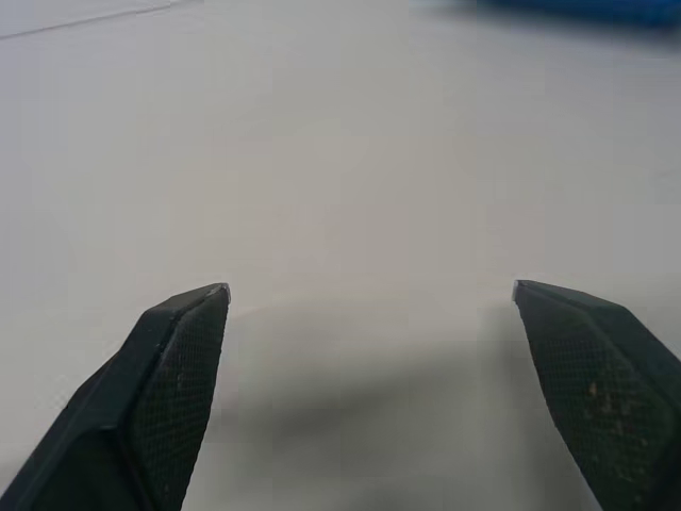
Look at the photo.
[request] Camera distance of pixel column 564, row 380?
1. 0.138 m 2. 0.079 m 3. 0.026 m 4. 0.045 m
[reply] 2
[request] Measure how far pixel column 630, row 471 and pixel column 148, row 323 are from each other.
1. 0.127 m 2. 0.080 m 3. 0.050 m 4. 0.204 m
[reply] 2
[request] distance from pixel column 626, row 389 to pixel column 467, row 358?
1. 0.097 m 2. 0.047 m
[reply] 2
